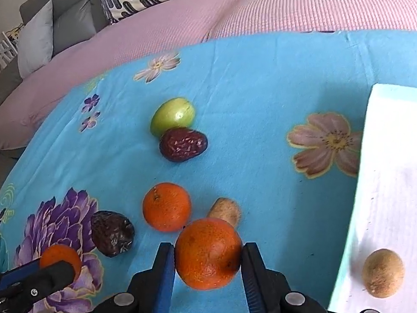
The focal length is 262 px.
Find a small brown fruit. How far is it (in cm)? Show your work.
Position in the image: (225, 210)
Endpoints: (212, 205), (241, 217)
Apparent span = √((241 - 212)² + (217 - 205)²) = 31 px
Actual span ≈ 2.1 cm
Depth = focal length · actual span / apparent span = 262 · 2.1 / 31 = 17.7 cm
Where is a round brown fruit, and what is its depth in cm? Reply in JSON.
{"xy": [383, 272], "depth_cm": 10.4}
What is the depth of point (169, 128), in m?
0.261
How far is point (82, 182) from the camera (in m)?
0.292
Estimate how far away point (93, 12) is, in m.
1.012
